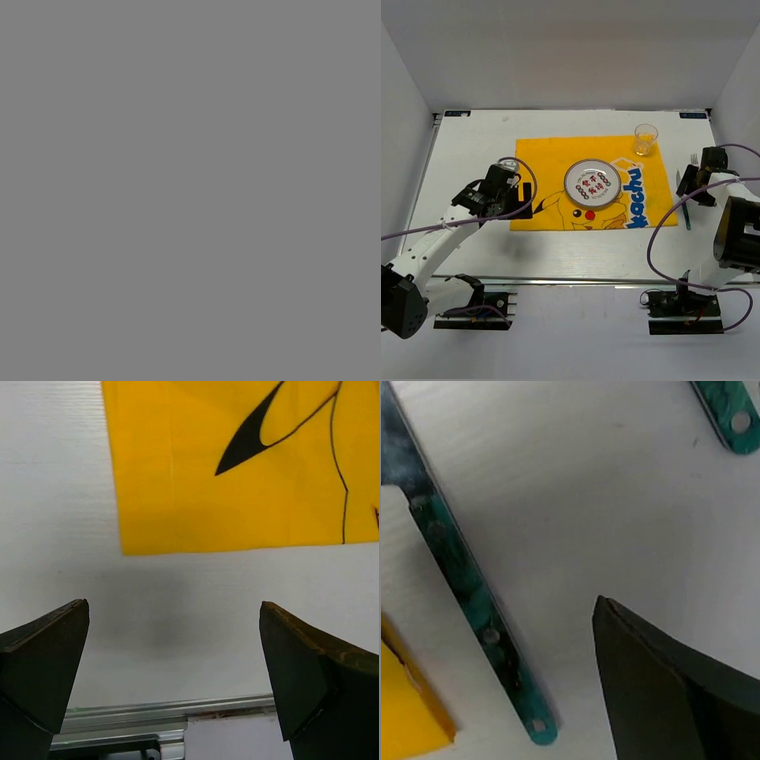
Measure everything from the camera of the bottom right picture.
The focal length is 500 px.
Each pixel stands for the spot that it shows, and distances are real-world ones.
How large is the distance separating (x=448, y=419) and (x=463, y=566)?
5.1 cm

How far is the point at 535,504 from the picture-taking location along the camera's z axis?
0.576 feet

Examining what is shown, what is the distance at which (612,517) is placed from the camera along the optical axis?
181 mm

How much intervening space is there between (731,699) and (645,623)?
1.77 inches

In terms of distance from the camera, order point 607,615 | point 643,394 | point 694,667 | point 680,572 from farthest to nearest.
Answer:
point 680,572
point 643,394
point 607,615
point 694,667

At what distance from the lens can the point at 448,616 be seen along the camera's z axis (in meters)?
0.189

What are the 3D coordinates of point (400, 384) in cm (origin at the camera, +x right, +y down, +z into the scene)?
(-5.5, -6.0, 15.3)

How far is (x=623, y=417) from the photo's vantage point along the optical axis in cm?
16.8

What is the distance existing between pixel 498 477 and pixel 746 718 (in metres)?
0.122

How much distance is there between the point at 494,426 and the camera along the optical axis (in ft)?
0.534

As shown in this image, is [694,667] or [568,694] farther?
[568,694]

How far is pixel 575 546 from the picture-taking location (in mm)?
184

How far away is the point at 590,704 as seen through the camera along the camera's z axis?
21.4cm

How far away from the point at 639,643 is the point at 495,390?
0.096 metres

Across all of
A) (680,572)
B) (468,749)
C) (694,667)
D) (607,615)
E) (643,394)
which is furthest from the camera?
(468,749)

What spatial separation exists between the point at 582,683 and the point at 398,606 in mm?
80

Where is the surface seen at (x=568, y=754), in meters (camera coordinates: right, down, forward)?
(-0.001, 0.080, 0.224)

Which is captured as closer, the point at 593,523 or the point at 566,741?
the point at 593,523

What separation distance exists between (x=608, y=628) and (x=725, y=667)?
3.9 cm

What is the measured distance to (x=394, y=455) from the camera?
0.525 feet

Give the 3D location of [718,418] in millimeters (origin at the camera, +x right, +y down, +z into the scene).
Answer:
(47, -49, 167)

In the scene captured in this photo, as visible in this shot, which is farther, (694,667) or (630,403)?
(630,403)

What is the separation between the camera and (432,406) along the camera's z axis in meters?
0.157
